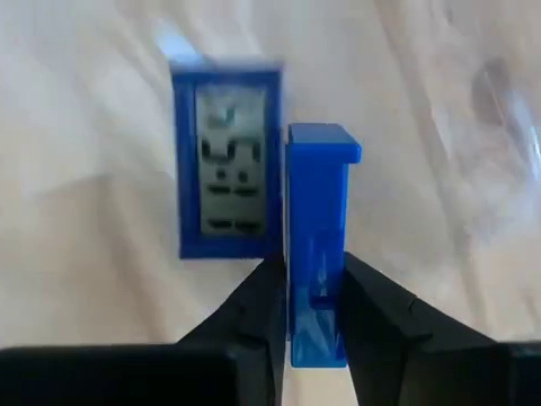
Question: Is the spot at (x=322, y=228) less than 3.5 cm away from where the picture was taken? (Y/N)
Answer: N

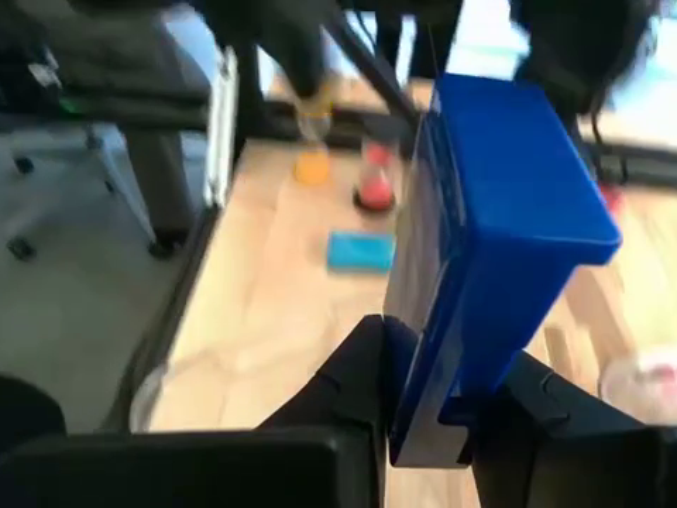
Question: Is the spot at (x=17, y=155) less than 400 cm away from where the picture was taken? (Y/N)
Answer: Y

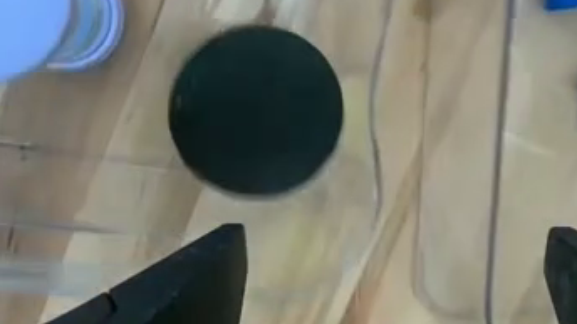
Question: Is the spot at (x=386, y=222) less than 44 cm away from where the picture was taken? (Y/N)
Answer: Y

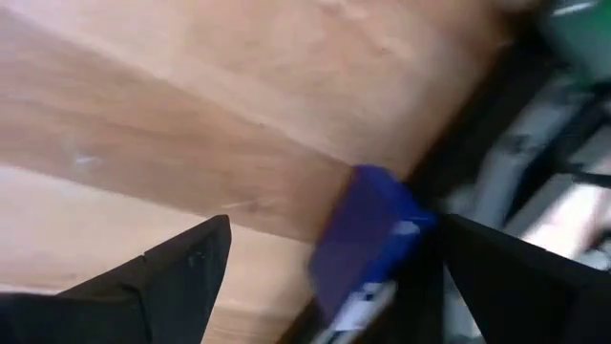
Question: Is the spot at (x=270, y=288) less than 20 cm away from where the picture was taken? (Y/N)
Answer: Y

